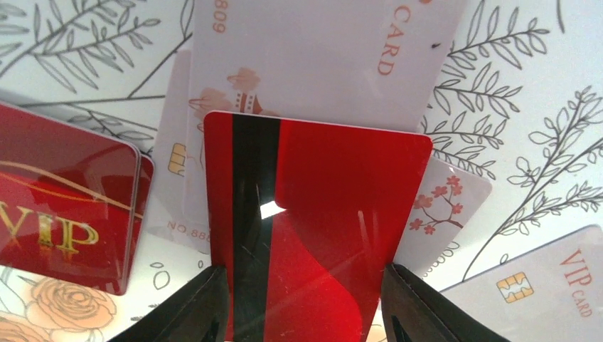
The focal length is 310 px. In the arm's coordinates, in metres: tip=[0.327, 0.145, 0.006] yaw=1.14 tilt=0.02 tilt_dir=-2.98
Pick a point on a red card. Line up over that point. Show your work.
Red card: pixel (304, 256)
Where the gripper would land: (309, 282)
Offset right in the image ≈ -0.001 m
Offset up in the image ≈ 0.010 m
Image right, in the arm's axes = (cos(yaw), sin(yaw)) = (cos(1.14), sin(1.14)) = (0.418, 0.909)
Image up, in the arm's axes = (-sin(yaw), cos(yaw)) = (-0.909, 0.418)
Move = offset right × image right + offset up × image up = -0.001 × (0.418, 0.909) + 0.010 × (-0.909, 0.418) = (-0.010, 0.003) m
Target = tip + move = (0.327, 0.145) + (-0.010, 0.003) = (0.317, 0.148) m
Length of the move = √((-0.010)² + 0.003²) = 0.010 m
Lined up already (within 0.02 m)? 0.010 < 0.02, so yes
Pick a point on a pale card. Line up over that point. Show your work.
Pale card: pixel (289, 62)
Where the gripper would land: (309, 282)
Offset right in the image ≈ -0.004 m
Offset up in the image ≈ 0.065 m
Image right, in the arm's axes = (cos(yaw), sin(yaw)) = (cos(1.14), sin(1.14)) = (0.418, 0.909)
Image up, in the arm's axes = (-sin(yaw), cos(yaw)) = (-0.909, 0.418)
Move = offset right × image right + offset up × image up = -0.004 × (0.418, 0.909) + 0.065 × (-0.909, 0.418) = (-0.061, 0.024) m
Target = tip + move = (0.327, 0.145) + (-0.061, 0.024) = (0.266, 0.169) m
Length of the move = √((-0.061)² + 0.024²) = 0.066 m
Lined up already (within 0.02 m)? 0.066 ≥ 0.02, so no
